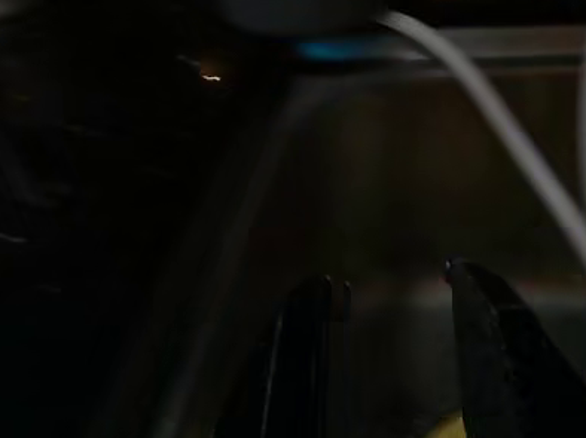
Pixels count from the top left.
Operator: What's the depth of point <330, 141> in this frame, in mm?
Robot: 357 mm
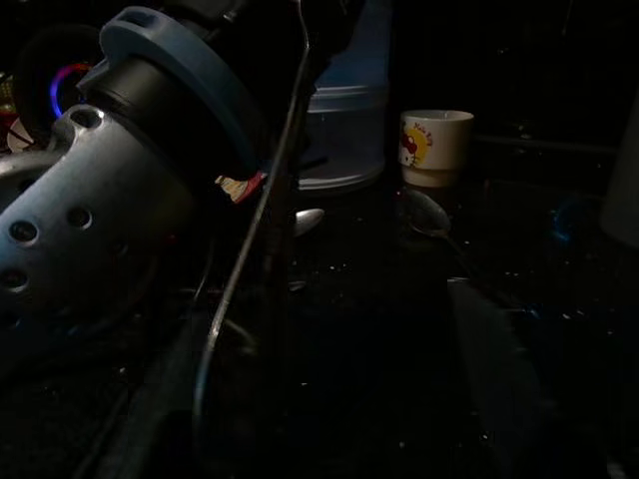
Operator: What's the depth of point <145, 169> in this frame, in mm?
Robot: 115 mm
